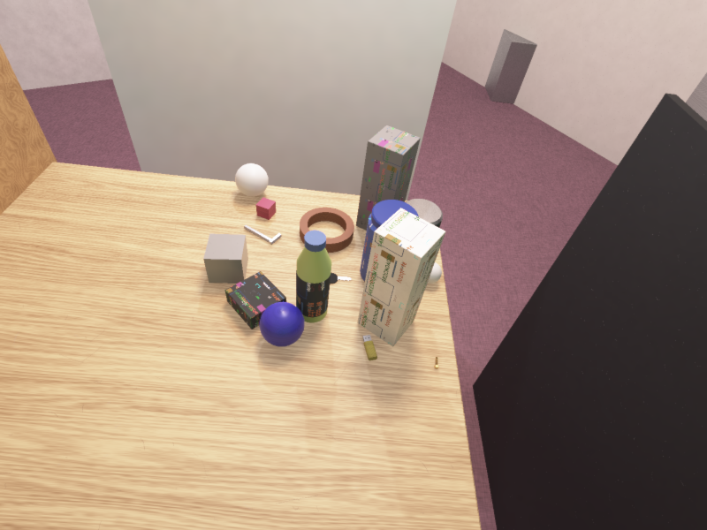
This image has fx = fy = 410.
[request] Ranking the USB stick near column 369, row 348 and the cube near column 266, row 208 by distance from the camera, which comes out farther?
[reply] cube
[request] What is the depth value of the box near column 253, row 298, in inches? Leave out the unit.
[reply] 25.7
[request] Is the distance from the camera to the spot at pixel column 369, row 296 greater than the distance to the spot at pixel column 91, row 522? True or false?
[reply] True
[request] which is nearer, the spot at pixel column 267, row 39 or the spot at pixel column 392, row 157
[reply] spot at pixel column 392, row 157
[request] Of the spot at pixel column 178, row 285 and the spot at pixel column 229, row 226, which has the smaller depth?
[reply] spot at pixel column 178, row 285
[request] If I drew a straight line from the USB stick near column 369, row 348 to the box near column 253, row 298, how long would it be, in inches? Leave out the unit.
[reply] 7.8
